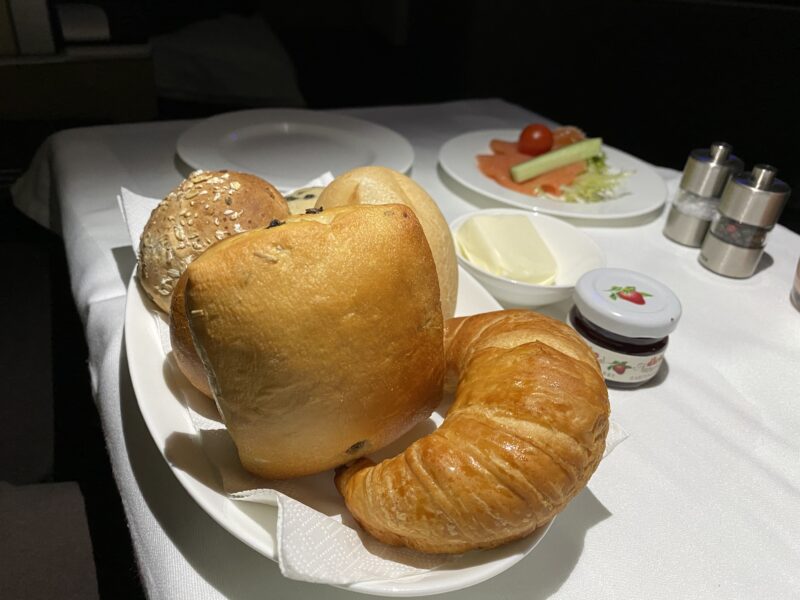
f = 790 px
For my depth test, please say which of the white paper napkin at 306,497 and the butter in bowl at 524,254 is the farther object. Between the white paper napkin at 306,497 and the butter in bowl at 524,254, the greater distance from the camera belongs to the butter in bowl.
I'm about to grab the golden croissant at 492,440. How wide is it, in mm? The physical width of the golden croissant at 492,440 comes out to 66 millimeters.
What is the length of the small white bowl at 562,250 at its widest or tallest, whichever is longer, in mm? Lengthwise, the small white bowl at 562,250 comes in at around 85 millimeters.
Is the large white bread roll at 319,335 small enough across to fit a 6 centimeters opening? no
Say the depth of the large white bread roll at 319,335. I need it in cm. From the viewpoint of this photo, the large white bread roll at 319,335 is 26.8 centimeters away.
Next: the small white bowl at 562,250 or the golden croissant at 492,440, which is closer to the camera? Out of the small white bowl at 562,250 and the golden croissant at 492,440, closest to the camera is the golden croissant.
